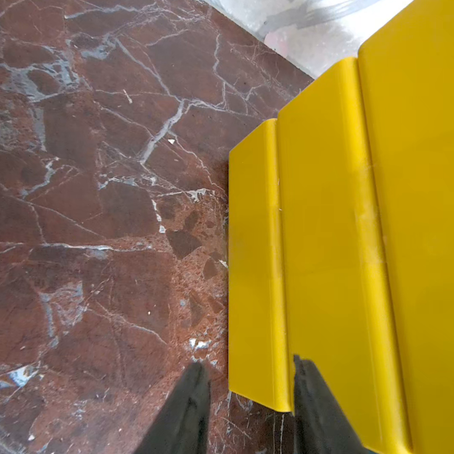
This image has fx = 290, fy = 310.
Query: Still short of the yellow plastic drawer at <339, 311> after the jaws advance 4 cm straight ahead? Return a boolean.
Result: true
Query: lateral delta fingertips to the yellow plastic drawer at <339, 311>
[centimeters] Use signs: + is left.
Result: -4.6
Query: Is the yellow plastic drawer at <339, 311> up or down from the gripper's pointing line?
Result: down
